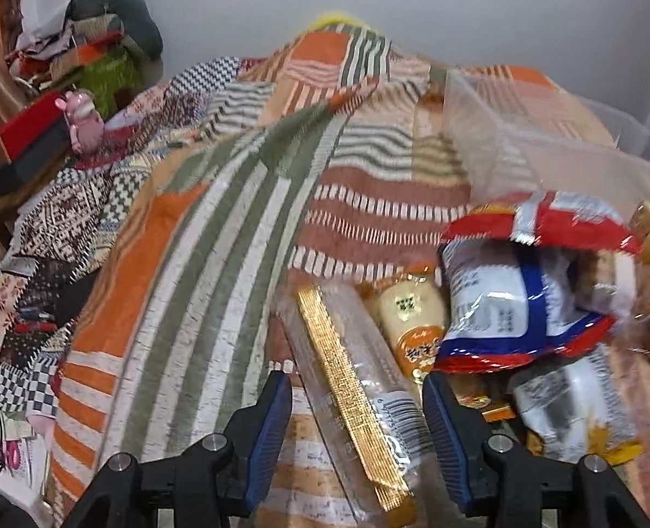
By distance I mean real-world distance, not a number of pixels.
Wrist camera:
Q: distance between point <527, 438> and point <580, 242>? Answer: Measured point to point, point <527, 438> and point <580, 242> are 3.6 inches apart.
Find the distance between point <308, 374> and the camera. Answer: Point <308, 374> lies at roughly 5.6 inches from the camera.
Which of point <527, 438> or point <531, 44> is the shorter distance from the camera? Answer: Out of point <527, 438> and point <531, 44>, closest to the camera is point <527, 438>.
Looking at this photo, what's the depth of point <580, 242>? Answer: The camera is separated from point <580, 242> by 4.4 inches.
